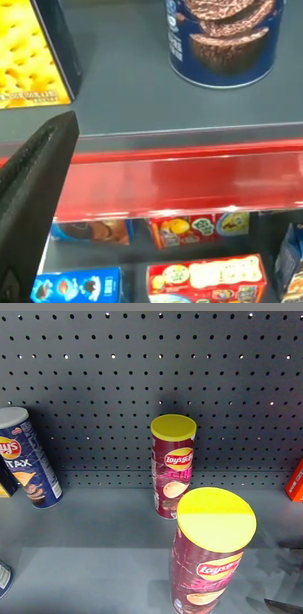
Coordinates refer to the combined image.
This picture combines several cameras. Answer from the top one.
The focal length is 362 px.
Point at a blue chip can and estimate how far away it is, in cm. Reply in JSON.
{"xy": [222, 11], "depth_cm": 17.0}
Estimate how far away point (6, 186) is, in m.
0.089
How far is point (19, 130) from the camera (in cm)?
20.1
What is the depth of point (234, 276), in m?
0.452
